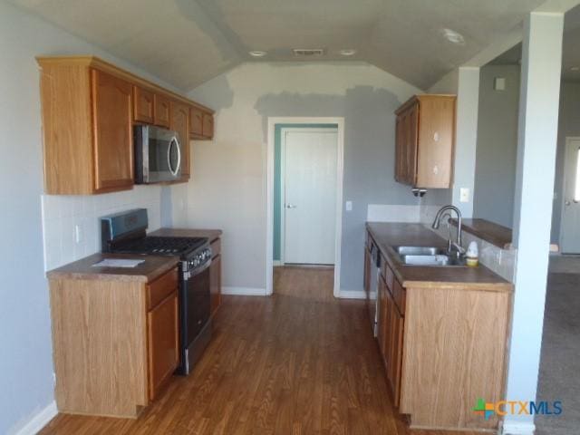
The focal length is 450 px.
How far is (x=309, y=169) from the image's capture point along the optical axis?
6.49 m

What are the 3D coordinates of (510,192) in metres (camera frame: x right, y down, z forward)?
(2.64, -0.30, 5.41)

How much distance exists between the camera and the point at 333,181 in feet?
21.3

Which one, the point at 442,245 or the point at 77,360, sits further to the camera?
the point at 442,245

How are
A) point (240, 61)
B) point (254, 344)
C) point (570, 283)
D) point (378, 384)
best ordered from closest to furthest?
point (378, 384), point (254, 344), point (240, 61), point (570, 283)

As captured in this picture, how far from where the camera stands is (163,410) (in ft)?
9.03

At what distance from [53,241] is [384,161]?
11.1ft

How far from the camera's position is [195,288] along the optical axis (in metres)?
3.32

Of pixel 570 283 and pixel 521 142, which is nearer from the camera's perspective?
pixel 521 142

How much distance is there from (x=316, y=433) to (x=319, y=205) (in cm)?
425

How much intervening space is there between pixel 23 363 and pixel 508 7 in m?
3.17

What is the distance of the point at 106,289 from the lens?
2.56 m

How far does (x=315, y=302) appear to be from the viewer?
4.97 metres

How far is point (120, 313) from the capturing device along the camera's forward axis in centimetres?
257

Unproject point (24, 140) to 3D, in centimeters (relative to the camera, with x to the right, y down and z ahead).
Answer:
(-141, -41, 239)

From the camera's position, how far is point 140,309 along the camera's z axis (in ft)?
8.41

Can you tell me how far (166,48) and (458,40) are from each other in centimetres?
215

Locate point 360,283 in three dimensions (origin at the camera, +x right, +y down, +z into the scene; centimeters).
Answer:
(79, 74, 510)

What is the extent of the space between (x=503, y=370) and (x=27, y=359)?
2620 mm

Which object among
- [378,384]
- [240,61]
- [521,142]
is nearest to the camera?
[521,142]

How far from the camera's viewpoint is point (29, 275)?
8.05ft

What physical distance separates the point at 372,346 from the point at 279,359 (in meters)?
0.81

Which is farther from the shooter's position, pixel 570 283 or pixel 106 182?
pixel 570 283
